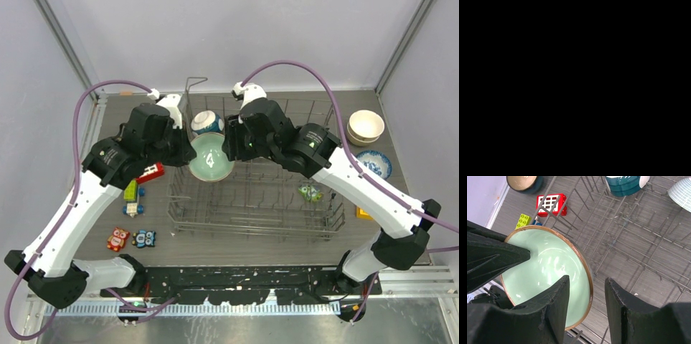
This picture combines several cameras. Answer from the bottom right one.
As far as I can tell, the spot at pixel [633, 289] is 42.9 centimeters from the camera.
As far as I can tell, the spot at pixel [610, 260] is 45.7 centimeters from the camera.
As far as I can tell, the spot at pixel [637, 267] is 43.0 centimeters from the camera.
As far as I can tell, the spot at pixel [619, 203] is 46.4 centimeters from the camera.
As far as I can tell, the spot at pixel [614, 213] is 46.7 centimeters from the camera.
